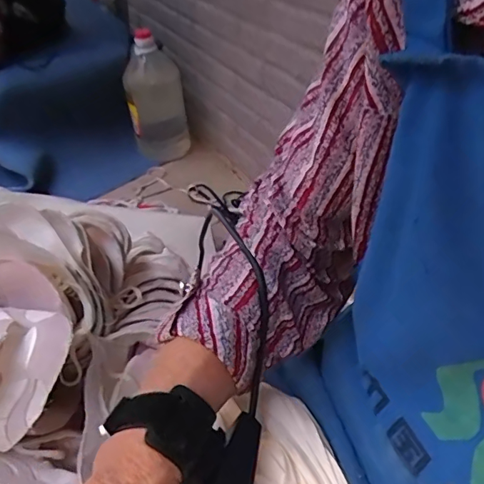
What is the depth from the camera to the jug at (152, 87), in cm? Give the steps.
Opposite edges: (138, 28), (169, 161)
Physical size across the line of sight ≈ 38.5 cm
Size in the image = √((169 − 138)² + (161 − 28)²) = 137 px
Focal length ≈ 490 px
Distance = focal length × physical size / size in the image = 490 × 38.5 / 137 = 137.7 cm
